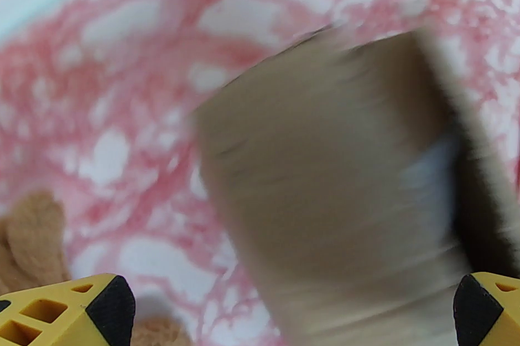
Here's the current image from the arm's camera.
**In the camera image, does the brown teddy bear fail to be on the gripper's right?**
yes

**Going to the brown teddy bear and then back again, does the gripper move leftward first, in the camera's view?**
yes

